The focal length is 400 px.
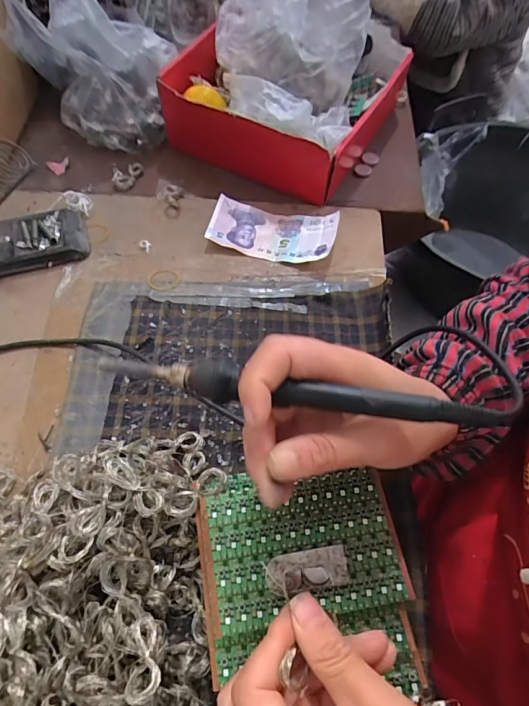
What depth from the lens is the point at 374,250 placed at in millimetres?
436

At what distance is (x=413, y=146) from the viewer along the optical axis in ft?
1.789

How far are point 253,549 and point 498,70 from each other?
0.902m

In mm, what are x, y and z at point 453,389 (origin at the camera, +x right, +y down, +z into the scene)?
(108, 23, 230)

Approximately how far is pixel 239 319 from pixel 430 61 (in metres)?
0.593

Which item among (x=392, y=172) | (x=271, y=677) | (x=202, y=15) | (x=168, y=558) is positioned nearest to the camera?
(x=271, y=677)

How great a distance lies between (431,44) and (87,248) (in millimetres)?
595

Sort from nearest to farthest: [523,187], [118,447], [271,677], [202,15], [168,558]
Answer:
[271,677] → [168,558] → [118,447] → [202,15] → [523,187]

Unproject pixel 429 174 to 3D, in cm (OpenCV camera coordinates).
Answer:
(29.0, -30.4, 76.1)

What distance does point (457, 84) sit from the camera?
31.63 inches

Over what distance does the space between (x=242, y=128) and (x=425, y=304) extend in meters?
0.464

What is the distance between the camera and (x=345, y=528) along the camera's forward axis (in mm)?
256

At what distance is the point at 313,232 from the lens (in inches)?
17.43

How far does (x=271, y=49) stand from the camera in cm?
47.1

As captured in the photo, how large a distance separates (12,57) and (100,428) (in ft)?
1.470

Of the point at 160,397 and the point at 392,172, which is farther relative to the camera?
the point at 392,172

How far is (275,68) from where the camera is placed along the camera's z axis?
1.633 ft

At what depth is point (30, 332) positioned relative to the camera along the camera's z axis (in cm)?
37.5

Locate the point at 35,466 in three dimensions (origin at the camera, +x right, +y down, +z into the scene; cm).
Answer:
(-18.5, 9.4, 30.9)

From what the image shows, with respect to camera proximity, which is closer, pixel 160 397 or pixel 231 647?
pixel 231 647

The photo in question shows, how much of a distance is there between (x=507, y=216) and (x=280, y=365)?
0.811 m

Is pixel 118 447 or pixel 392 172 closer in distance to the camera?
pixel 118 447

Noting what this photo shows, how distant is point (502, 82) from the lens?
0.800 metres
